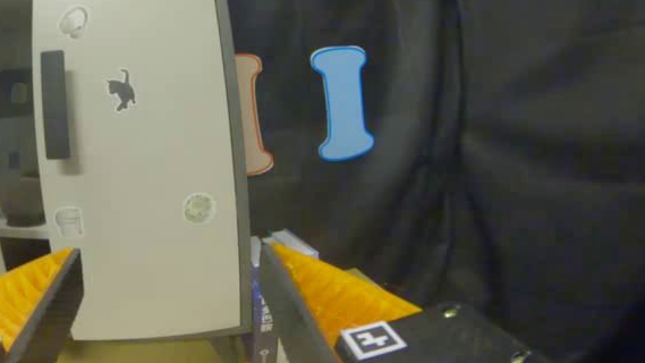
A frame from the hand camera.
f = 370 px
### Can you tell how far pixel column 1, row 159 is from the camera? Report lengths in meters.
0.575 meters

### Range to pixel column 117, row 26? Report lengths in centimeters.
35.7 centimeters

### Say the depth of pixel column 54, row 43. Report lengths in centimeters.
32.1 centimeters

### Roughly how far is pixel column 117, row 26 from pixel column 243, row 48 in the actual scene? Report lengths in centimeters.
45.0 centimeters

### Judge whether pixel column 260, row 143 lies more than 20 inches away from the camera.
yes

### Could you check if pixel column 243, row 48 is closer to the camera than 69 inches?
yes

